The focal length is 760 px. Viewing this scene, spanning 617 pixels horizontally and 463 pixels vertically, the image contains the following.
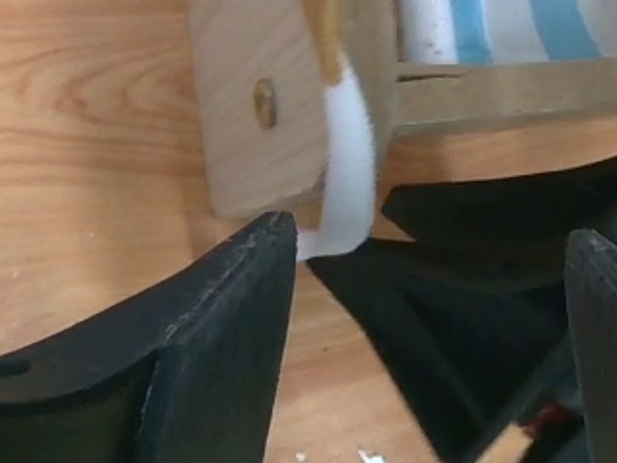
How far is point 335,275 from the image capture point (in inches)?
9.10

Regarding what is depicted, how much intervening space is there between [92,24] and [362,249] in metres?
0.127

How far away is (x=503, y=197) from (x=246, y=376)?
0.134m

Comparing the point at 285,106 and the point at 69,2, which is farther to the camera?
the point at 69,2

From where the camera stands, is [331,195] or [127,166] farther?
[127,166]

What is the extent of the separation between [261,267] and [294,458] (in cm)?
17.5

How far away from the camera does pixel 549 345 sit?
174 millimetres

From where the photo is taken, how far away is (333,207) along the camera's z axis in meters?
0.151

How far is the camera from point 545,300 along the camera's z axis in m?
0.173

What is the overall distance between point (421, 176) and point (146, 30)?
116 mm

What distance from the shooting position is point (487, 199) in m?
0.234

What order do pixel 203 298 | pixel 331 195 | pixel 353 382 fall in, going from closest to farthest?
1. pixel 203 298
2. pixel 331 195
3. pixel 353 382

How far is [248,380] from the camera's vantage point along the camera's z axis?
0.120 m

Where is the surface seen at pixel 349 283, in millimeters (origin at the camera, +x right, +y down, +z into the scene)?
(13, 15, 228)

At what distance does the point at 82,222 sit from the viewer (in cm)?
26.7

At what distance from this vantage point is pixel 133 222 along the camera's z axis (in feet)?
0.889

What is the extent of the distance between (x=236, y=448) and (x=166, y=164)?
0.564 feet

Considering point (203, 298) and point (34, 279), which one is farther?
point (34, 279)

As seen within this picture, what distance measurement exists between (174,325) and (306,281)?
191 millimetres

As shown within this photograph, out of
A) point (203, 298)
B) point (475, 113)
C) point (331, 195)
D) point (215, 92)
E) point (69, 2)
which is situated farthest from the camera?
point (69, 2)

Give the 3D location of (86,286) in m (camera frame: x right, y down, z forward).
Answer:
(-0.071, 0.017, 0.266)

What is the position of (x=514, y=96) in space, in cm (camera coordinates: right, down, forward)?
(4.9, -3.2, 17.6)

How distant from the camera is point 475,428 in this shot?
0.665 ft
